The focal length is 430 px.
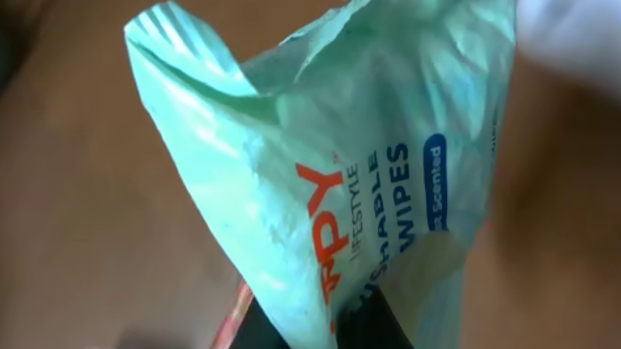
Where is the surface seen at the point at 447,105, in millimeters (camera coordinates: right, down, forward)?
(27, -14, 82)

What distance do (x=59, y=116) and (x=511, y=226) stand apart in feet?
1.065

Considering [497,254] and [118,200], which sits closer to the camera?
[497,254]

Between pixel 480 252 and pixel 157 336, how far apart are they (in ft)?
0.631

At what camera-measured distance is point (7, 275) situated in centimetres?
31.6

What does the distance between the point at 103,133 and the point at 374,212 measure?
0.936 ft

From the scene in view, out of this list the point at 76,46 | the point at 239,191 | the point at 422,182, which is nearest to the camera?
the point at 239,191

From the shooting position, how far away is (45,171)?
321 mm

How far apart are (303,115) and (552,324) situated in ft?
0.603

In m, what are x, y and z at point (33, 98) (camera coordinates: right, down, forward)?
(-0.229, -0.063, 0.342)

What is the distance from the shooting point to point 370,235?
0.075 m

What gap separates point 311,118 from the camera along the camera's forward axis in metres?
0.063

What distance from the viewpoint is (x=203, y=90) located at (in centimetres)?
6.0

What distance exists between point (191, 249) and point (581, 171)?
21.4 centimetres

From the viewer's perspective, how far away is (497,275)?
0.202 m

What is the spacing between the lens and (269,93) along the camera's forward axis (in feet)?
0.200

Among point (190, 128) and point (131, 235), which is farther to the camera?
point (131, 235)

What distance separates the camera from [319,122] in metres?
0.063

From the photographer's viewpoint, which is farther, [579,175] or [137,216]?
[137,216]

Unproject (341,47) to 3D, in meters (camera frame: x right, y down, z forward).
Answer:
(0.005, -0.021, 0.070)

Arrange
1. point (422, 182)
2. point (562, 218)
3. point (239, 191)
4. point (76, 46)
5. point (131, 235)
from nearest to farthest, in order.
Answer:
1. point (239, 191)
2. point (422, 182)
3. point (562, 218)
4. point (131, 235)
5. point (76, 46)

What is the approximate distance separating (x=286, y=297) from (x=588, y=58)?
192 millimetres

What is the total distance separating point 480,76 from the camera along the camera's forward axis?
0.084m
